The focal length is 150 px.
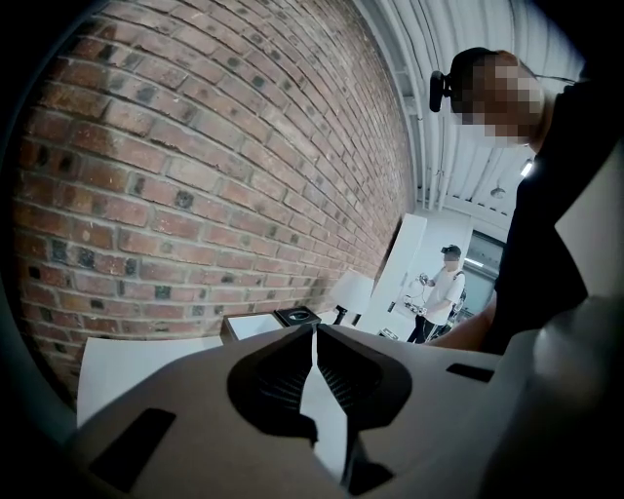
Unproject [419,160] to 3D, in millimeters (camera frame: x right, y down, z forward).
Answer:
(1436, -1186, 1511)

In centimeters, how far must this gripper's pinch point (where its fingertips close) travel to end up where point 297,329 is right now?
2.3

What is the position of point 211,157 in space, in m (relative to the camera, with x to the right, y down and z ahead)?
(-0.229, -0.210, 0.263)

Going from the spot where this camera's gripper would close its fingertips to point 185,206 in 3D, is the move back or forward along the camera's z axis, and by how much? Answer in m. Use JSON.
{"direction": "forward", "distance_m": 0.153}

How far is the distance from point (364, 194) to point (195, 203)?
82.9 cm

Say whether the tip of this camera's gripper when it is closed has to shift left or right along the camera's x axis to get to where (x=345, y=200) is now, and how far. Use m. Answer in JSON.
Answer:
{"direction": "right", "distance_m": 0.161}

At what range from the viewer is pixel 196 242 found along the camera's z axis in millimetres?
306

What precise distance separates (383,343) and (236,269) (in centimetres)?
43.5

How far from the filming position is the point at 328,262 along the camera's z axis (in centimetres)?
78.2

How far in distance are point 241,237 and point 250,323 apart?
0.973 feet

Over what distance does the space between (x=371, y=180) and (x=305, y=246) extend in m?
0.628

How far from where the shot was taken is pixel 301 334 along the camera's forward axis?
0.294ft

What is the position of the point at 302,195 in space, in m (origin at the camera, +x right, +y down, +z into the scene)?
(-0.032, -0.192, 0.501)

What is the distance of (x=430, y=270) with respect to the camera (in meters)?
2.104

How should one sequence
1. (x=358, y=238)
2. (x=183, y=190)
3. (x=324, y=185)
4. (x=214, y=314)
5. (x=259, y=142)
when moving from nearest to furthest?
(x=183, y=190), (x=259, y=142), (x=214, y=314), (x=324, y=185), (x=358, y=238)

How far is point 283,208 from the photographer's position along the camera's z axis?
0.461m

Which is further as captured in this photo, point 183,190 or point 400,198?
point 400,198

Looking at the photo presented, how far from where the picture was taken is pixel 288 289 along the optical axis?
0.621 m

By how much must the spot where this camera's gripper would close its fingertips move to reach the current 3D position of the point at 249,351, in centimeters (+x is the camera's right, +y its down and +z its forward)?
(-4.1, 0.1, -4.5)

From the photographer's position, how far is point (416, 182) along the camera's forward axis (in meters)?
1.995

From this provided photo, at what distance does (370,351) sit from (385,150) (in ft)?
3.925

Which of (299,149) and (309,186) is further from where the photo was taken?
(309,186)

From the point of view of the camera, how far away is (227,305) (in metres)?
0.424

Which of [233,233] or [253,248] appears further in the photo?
[253,248]

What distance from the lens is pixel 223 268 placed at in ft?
1.255

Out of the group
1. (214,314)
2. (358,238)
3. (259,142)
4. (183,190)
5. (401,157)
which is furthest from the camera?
(401,157)

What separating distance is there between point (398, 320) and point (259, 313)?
159.3 centimetres
